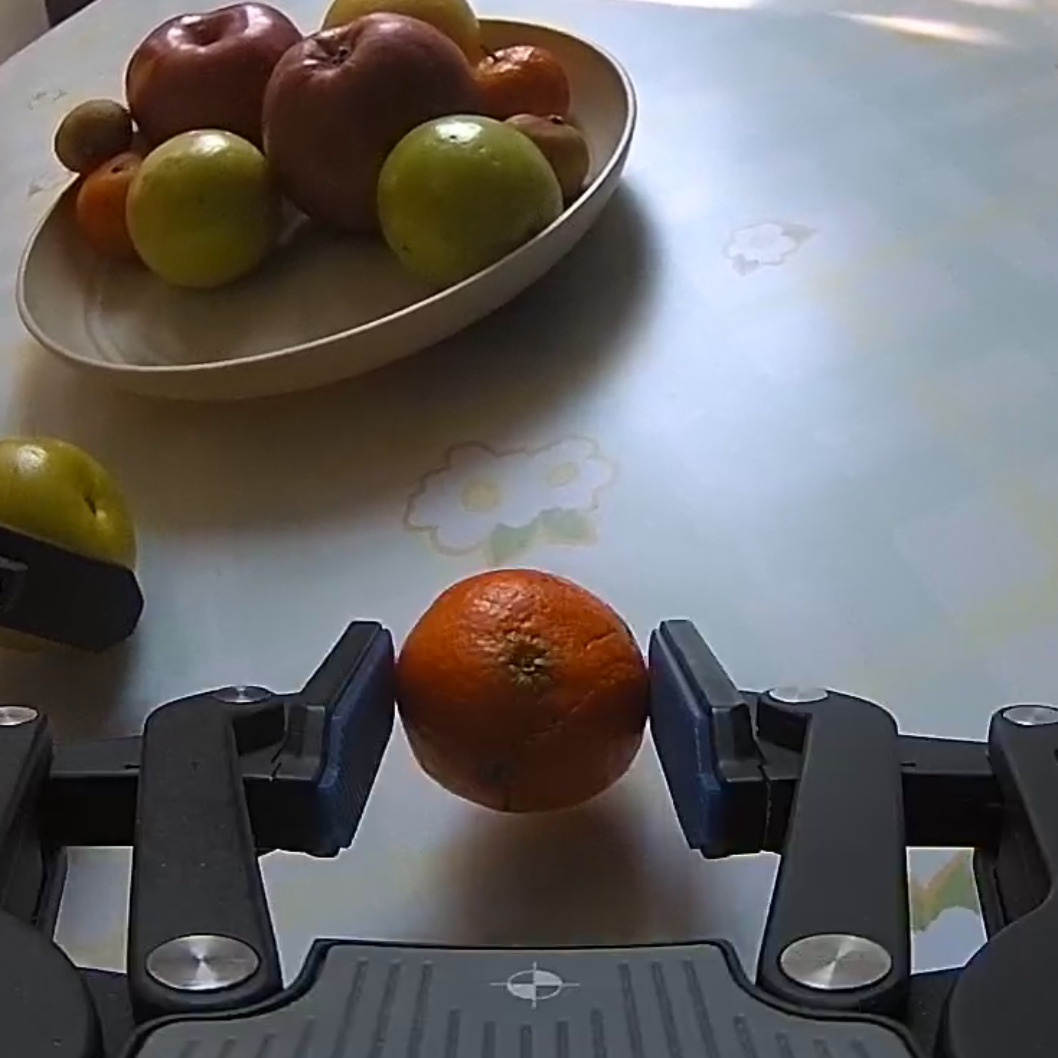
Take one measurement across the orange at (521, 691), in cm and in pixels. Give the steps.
Physical span ≈ 3.3 cm
Edge pixels: (521, 570), (521, 813)
Span in pixels = 813 − 570 = 243 px
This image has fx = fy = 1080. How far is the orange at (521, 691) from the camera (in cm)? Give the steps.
Depth = focal length × physical span ÷ span in pixels = 1080 × 3.3 ÷ 243 = 14.7 cm
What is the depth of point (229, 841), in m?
0.073
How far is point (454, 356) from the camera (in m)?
0.275
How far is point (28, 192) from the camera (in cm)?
42.3
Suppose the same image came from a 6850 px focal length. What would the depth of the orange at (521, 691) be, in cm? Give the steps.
Depth = focal length × physical span ÷ span in pixels = 6850 × 3.3 ÷ 243 = 93.0 cm
